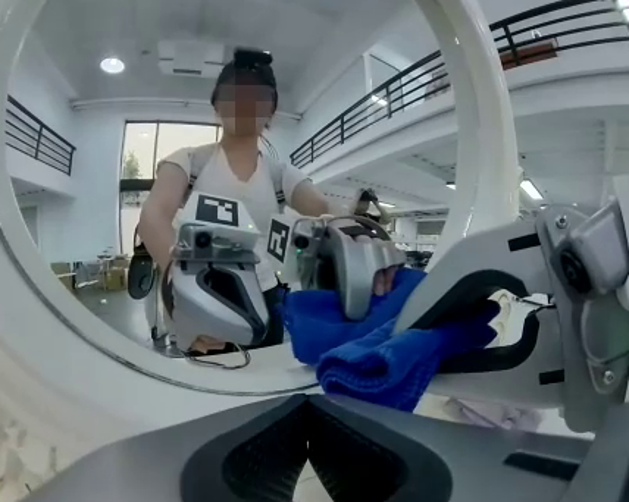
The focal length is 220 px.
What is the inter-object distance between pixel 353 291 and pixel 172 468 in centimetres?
17.5

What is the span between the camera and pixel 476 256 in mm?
106

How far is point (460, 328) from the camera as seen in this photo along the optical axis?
125mm

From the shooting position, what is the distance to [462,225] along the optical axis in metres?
0.23

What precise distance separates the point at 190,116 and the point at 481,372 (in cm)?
694.9

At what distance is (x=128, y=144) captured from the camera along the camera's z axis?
4.50 m

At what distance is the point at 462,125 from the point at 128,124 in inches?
282.77

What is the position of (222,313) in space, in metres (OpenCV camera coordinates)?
(-0.077, 0.051, 0.171)

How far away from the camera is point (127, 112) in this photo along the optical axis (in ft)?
13.92

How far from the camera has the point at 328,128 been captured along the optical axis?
483.4 cm

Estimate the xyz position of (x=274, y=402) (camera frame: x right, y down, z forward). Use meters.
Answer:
(-0.018, 0.069, 0.086)

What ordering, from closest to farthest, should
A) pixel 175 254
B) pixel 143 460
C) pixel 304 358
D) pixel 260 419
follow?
pixel 143 460, pixel 260 419, pixel 304 358, pixel 175 254

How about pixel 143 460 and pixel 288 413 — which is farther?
pixel 288 413

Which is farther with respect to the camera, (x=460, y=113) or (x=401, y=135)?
(x=401, y=135)

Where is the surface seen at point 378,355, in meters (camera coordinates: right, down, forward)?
(0.030, 0.048, 0.094)

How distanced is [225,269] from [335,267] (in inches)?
4.60

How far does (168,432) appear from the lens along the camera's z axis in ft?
0.17

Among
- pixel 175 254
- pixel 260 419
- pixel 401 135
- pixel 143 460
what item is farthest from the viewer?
pixel 401 135

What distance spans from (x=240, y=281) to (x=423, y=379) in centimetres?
18.4

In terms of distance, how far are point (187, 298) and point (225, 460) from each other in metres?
0.16

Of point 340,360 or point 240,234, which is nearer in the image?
point 340,360

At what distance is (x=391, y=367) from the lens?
3.51 inches

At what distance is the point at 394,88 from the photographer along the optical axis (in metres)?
3.19
